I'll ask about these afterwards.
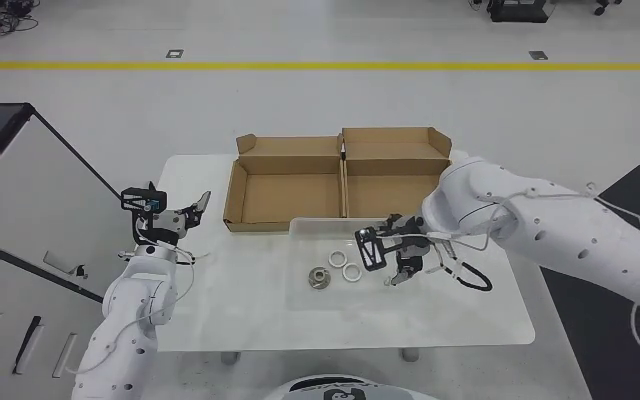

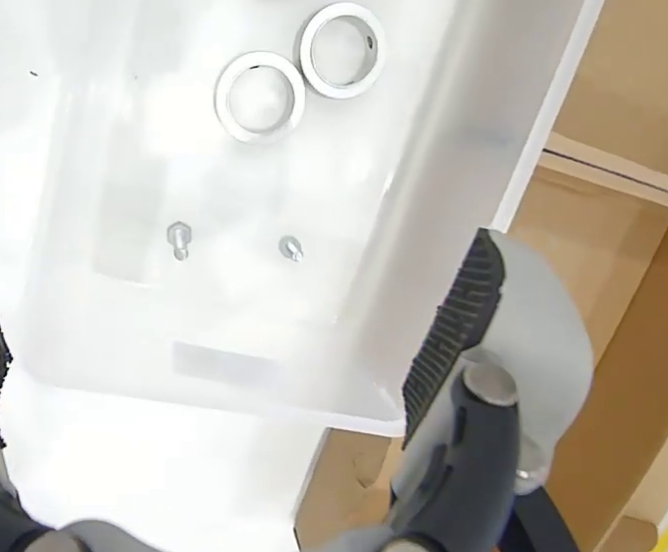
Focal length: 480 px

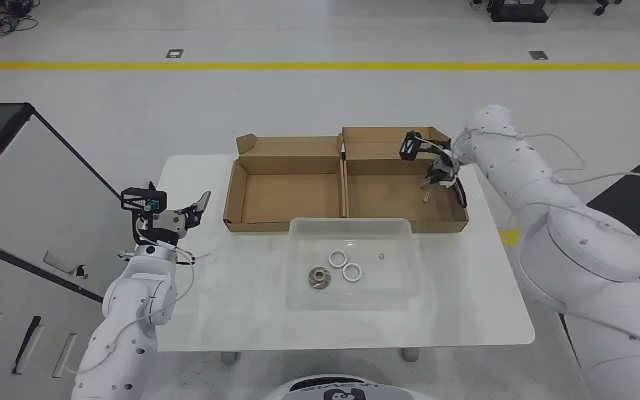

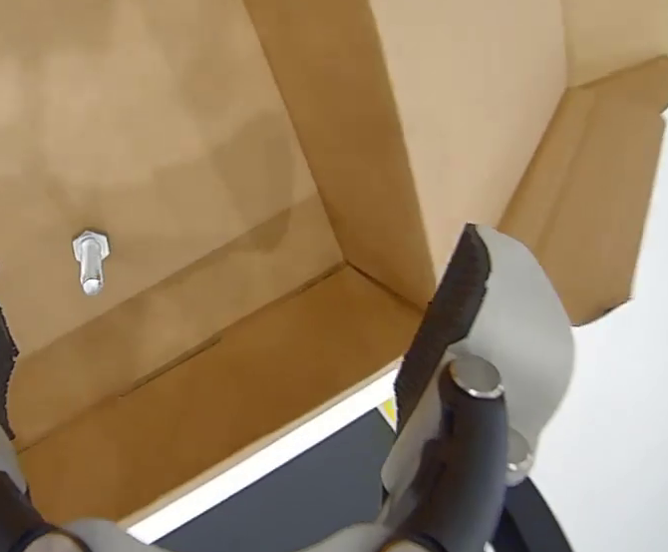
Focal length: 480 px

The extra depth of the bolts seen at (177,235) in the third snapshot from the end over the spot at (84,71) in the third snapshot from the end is 4.7 cm.
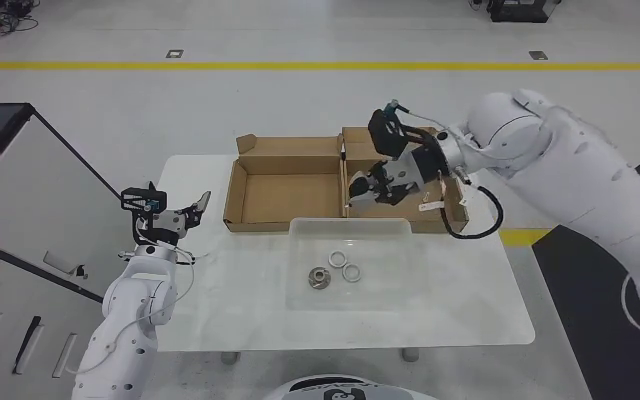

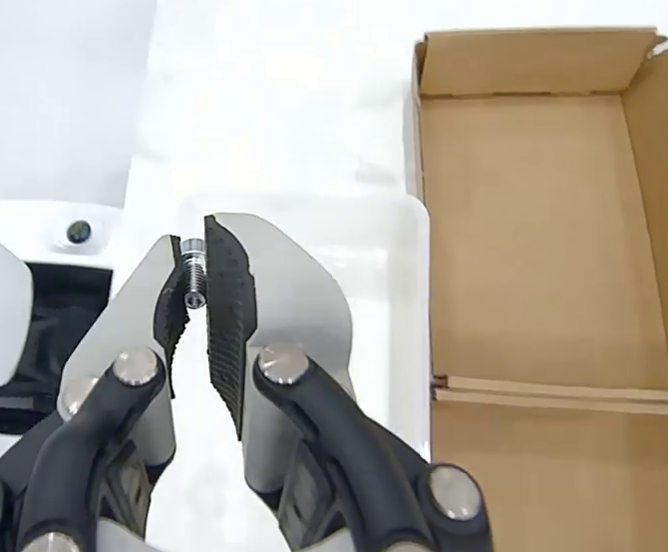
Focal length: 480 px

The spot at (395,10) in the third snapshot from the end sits 13.3 cm from the camera.
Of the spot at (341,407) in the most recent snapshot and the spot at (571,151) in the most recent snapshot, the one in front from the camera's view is the spot at (341,407) in the most recent snapshot.
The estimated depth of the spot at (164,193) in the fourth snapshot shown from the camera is 18.6 cm.
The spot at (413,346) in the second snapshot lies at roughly 26.7 cm from the camera.
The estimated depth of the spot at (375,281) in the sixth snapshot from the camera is 45.9 cm.
